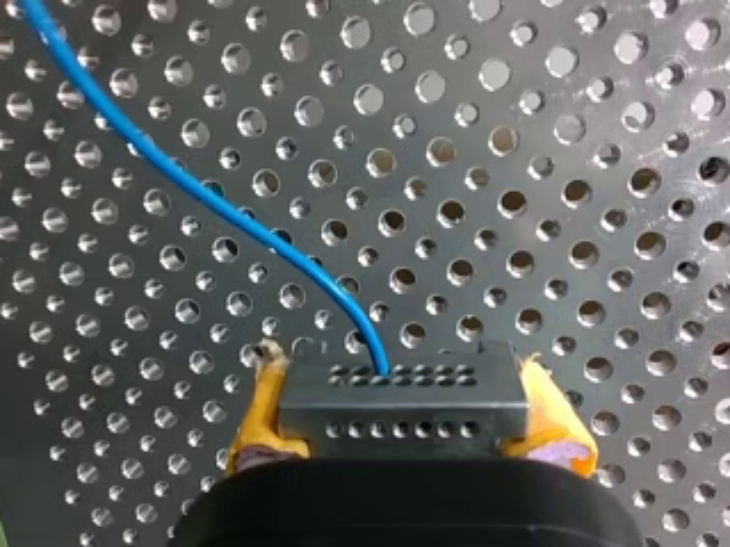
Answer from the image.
what is distance of the connector seen at (402, 406) to the camera
[centimeters] A rough figure will do.
11

Find how much deeper pixel (85, 379) is than pixel (630, 354) in this image. [centimeters] A rough figure will do.
4

In this picture, how far from the camera is pixel (489, 53)? [centimeters] A rough figure will do.
21

